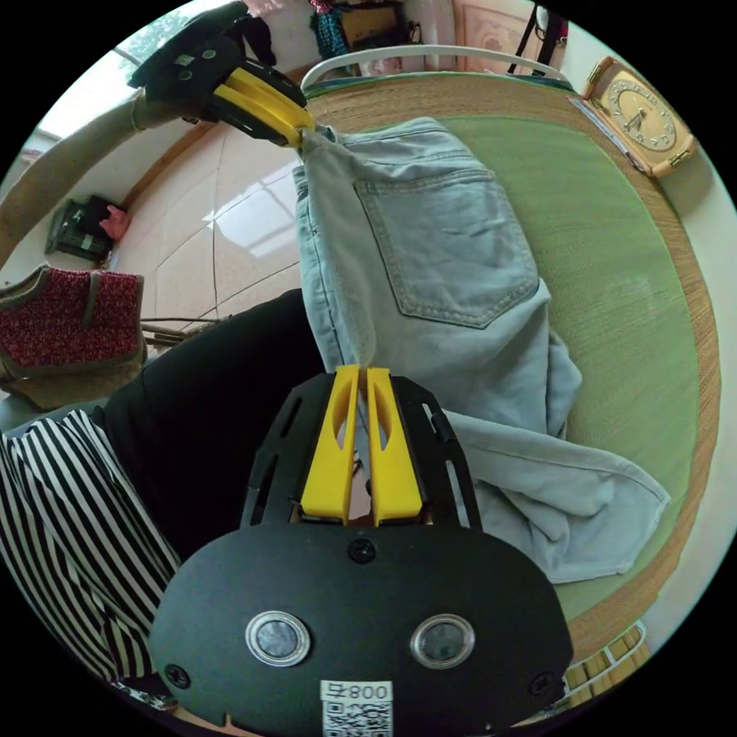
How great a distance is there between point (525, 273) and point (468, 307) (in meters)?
0.085

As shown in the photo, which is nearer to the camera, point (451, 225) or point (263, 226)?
point (451, 225)

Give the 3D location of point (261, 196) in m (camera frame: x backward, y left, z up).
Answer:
(-0.987, 0.596, 0.977)

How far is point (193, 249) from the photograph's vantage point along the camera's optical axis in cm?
108.2

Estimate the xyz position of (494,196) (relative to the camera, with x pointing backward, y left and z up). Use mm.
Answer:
(-206, -153, 209)

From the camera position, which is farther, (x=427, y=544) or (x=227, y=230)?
(x=227, y=230)

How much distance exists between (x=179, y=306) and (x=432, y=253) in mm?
1525

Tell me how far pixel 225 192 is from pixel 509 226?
1706mm

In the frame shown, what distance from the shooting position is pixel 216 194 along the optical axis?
1.068 metres

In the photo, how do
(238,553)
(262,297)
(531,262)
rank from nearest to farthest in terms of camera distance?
(238,553) < (531,262) < (262,297)

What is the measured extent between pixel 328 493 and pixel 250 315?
283 mm

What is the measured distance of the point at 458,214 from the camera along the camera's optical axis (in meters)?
0.217

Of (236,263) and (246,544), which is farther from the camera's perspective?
(236,263)

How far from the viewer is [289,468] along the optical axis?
67mm

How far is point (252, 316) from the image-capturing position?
276mm

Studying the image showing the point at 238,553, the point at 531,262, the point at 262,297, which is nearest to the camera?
the point at 238,553

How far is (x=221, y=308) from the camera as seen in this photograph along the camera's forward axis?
1.011 metres

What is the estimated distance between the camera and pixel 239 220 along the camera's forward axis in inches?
39.93

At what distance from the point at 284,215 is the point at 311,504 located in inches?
49.76

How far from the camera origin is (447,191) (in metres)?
0.213

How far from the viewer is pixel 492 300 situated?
0.214 metres

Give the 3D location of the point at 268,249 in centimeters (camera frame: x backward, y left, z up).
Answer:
(-95.8, 48.0, 57.7)

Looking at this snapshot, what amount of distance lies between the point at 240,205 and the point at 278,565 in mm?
1593
